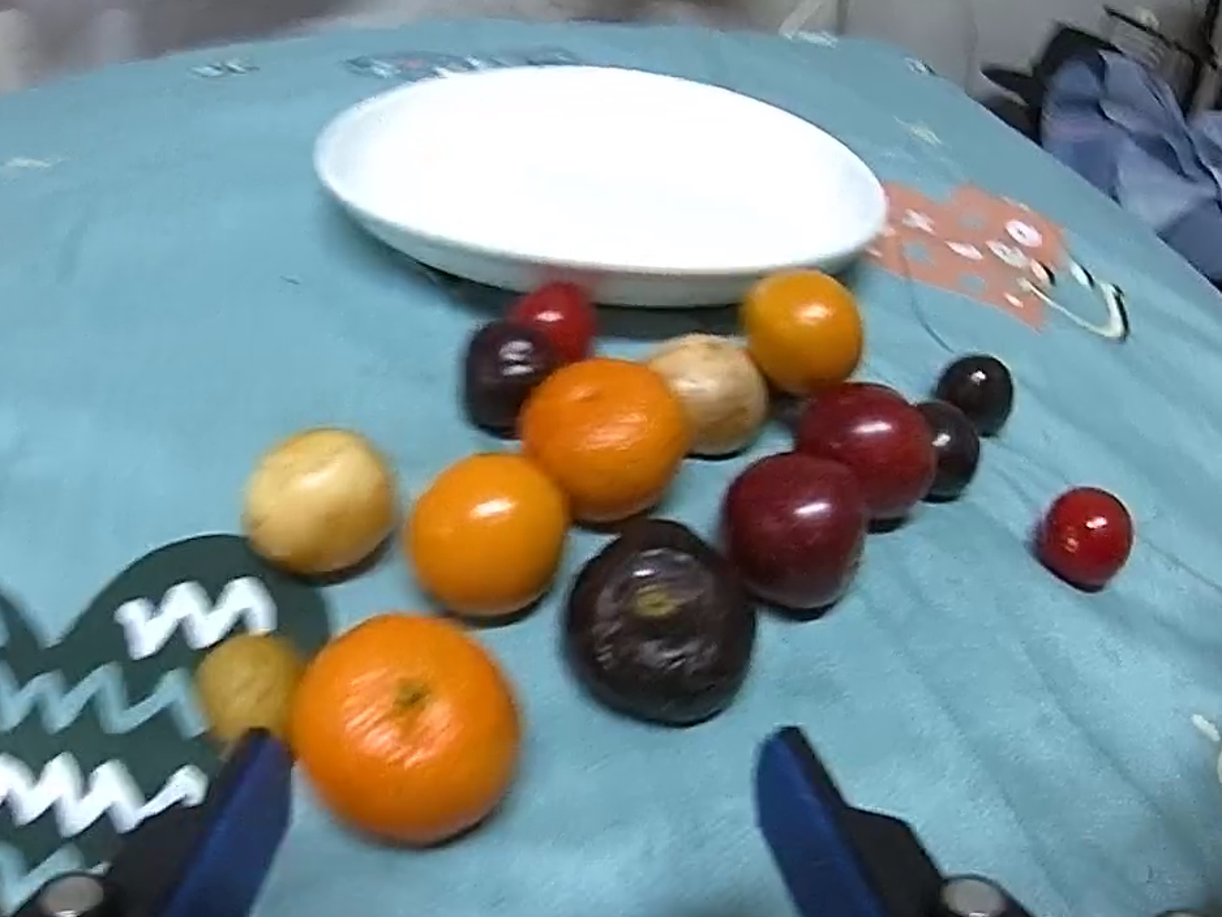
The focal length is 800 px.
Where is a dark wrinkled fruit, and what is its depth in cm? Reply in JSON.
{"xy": [659, 621], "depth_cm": 17.5}
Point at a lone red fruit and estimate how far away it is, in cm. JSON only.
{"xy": [1085, 536], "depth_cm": 19.7}
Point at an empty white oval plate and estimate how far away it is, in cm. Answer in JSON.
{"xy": [600, 184], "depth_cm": 36.3}
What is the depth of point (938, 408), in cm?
22.8
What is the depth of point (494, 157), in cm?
38.1
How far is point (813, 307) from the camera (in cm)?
21.7
